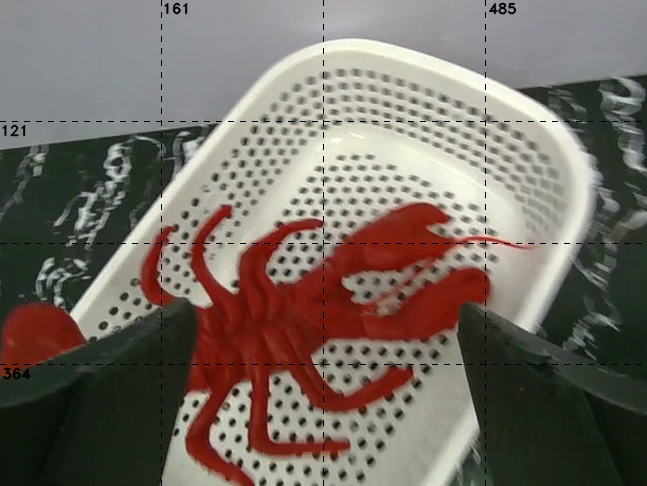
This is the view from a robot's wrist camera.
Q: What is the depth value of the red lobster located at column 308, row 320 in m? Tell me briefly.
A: 0.309 m, roughly.
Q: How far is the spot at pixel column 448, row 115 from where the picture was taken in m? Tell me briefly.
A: It's about 0.345 m away.
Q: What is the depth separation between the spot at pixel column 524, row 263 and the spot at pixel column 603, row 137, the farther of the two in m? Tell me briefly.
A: Close to 0.053 m.
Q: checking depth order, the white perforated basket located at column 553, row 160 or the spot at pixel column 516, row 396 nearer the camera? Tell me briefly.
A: It looks like the spot at pixel column 516, row 396 is nearer.
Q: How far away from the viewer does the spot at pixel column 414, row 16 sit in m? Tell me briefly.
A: I'd estimate 0.342 m.
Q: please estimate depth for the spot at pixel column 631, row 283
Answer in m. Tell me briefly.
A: Roughly 0.326 m from the viewpoint.
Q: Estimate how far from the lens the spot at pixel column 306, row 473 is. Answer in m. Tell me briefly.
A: Its depth is about 0.322 m.
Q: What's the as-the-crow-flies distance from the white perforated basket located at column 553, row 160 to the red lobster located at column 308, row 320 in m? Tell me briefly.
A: Best guess: 0.183 m.
